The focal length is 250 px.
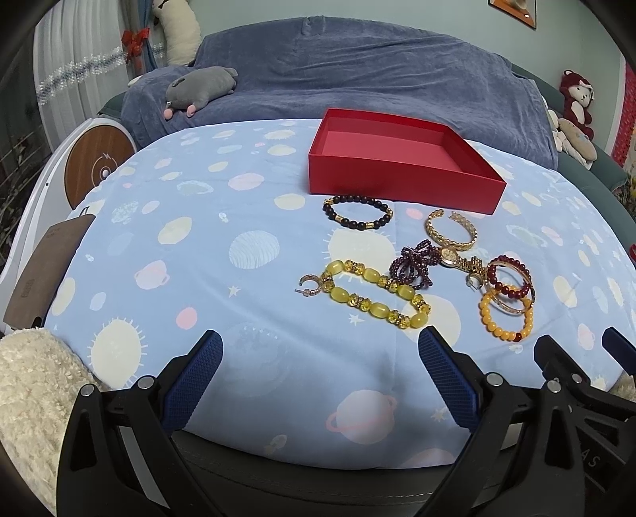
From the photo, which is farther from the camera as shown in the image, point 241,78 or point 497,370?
point 241,78

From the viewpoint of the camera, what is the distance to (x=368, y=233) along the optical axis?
229mm

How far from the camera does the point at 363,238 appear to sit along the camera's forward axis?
8.82 inches

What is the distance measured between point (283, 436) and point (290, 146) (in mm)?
394

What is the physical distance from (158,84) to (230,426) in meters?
1.419

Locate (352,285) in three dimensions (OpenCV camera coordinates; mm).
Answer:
(27, 21, 187)

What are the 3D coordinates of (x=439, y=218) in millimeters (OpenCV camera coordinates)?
(135, -44, 247)

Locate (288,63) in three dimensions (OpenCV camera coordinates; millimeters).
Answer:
(-165, -1082, 1038)

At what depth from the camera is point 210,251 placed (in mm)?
211

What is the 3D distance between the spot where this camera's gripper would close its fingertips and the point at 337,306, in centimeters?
4.6

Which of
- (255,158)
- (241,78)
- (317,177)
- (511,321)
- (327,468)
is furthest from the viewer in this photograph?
(241,78)

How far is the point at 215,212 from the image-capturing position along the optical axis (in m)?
0.254

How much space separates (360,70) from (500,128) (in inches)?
29.98

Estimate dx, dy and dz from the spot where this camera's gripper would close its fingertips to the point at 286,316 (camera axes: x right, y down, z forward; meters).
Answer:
(-0.022, 0.006, 0.038)

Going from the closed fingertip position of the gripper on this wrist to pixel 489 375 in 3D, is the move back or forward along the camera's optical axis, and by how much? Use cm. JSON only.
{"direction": "back", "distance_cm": 6.6}

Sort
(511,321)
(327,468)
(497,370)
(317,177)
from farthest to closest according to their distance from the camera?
(317,177) → (511,321) → (497,370) → (327,468)

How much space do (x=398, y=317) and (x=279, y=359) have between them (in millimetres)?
87

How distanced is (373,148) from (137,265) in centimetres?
37.9

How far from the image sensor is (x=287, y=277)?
192 millimetres

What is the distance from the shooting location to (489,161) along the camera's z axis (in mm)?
390

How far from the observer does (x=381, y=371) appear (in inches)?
5.51

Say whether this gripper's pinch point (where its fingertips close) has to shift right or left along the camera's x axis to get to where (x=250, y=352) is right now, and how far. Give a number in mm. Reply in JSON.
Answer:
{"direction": "left", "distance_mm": 44}

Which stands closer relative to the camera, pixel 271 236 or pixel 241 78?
pixel 271 236

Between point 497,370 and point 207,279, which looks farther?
point 207,279

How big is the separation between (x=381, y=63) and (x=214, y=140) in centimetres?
110.0

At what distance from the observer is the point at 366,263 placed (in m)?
0.202

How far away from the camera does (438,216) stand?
0.249 metres
